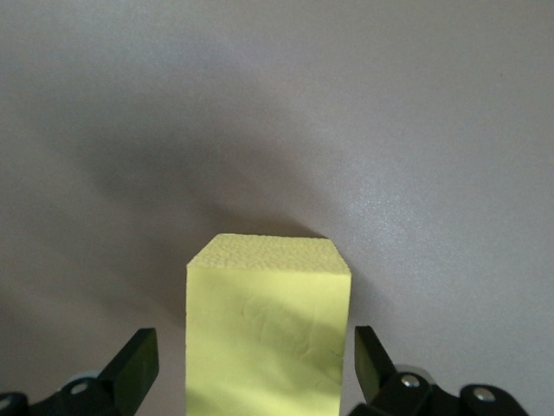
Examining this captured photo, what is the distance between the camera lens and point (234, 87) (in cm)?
16.6

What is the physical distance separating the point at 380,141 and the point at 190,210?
103 mm

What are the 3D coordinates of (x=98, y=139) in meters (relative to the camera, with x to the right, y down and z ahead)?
(-0.093, -0.036, 0.170)

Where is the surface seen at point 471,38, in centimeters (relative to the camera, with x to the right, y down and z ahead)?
(9.2, -8.2, 16.0)

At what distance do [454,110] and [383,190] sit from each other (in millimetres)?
52

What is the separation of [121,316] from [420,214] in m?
0.17

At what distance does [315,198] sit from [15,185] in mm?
158

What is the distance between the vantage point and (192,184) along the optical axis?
172 millimetres

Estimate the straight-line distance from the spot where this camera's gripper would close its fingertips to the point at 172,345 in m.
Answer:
0.05

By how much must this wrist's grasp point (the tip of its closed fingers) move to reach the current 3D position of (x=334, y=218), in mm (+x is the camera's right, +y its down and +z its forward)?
(39, -55, 8)

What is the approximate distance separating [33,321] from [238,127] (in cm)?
15.5

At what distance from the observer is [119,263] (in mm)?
178

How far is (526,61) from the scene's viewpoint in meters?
0.16

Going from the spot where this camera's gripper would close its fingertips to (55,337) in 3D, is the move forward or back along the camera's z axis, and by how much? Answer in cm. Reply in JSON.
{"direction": "forward", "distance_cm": 2.0}

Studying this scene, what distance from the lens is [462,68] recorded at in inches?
6.35

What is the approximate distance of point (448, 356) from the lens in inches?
7.02

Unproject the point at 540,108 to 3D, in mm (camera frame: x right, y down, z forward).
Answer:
(128, -49, 162)

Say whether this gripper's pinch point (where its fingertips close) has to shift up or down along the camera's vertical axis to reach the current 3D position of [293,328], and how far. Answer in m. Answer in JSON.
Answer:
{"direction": "up", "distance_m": 0.018}

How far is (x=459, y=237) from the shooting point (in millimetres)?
171

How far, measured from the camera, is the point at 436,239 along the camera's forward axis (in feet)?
0.56

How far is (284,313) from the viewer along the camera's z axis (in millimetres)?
117

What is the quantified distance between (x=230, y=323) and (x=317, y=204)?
7.8 cm
